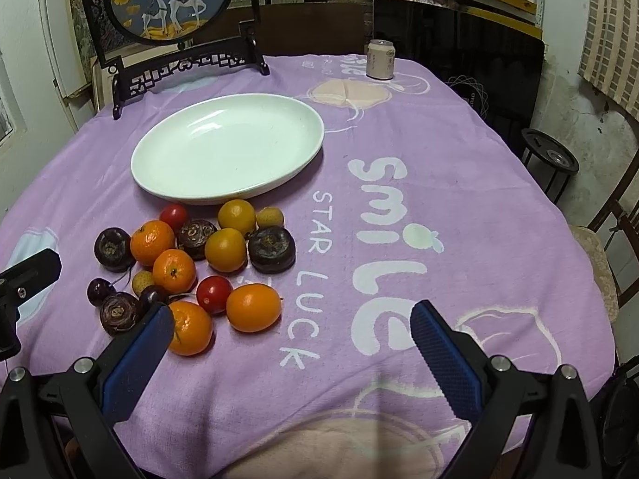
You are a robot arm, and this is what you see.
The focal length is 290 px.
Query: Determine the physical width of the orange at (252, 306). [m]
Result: 0.039 m
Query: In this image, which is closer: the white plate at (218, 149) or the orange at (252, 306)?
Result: the orange
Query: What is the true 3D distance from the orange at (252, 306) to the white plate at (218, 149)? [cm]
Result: 25.0 cm
